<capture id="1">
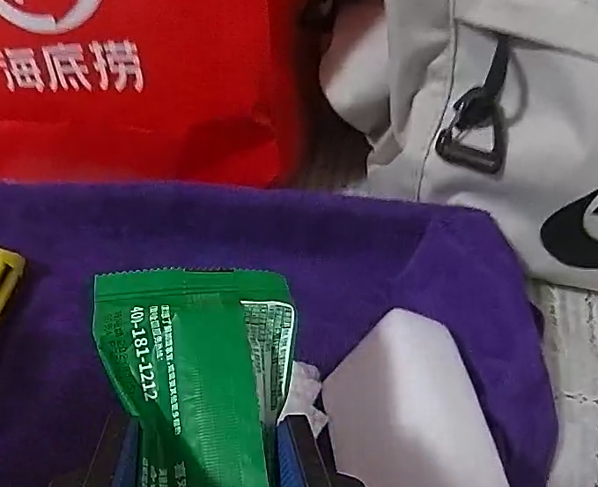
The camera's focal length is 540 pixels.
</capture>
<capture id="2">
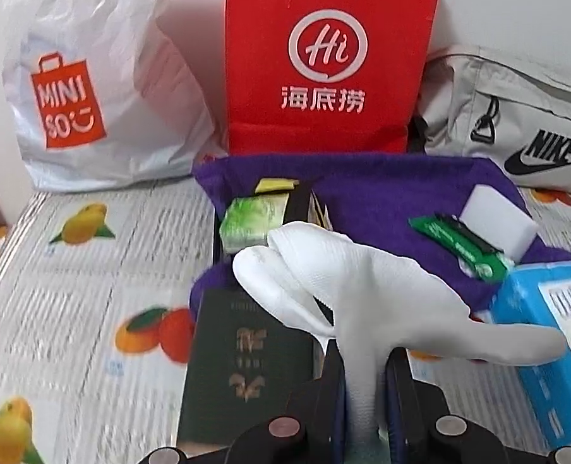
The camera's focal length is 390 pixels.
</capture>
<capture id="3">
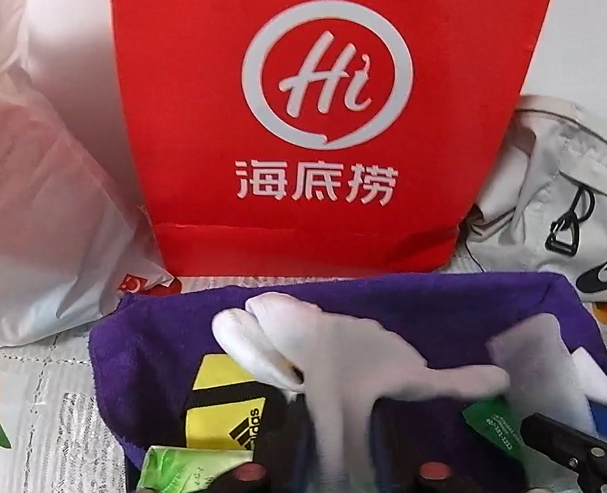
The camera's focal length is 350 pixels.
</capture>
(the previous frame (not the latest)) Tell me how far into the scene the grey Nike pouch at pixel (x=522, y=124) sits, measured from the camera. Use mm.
421 millimetres.
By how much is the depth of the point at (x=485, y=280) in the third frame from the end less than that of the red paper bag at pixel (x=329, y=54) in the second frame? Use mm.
174 millimetres.
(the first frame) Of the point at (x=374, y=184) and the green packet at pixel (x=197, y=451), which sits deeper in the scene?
The point at (x=374, y=184).
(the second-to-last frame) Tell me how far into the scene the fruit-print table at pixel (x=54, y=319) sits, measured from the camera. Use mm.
309 millimetres.
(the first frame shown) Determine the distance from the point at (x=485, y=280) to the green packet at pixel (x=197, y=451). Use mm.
156 millimetres.
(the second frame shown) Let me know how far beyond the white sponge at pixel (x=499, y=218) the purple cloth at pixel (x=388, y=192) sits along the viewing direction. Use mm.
93 millimetres.
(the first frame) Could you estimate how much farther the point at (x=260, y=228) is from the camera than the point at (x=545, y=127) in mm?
47 millimetres.
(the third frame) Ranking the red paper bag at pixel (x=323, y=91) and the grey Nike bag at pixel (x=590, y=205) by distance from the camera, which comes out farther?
The grey Nike bag.
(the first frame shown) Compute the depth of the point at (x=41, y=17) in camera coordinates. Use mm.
240 millimetres.
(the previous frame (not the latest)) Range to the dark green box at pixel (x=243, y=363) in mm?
223 millimetres.
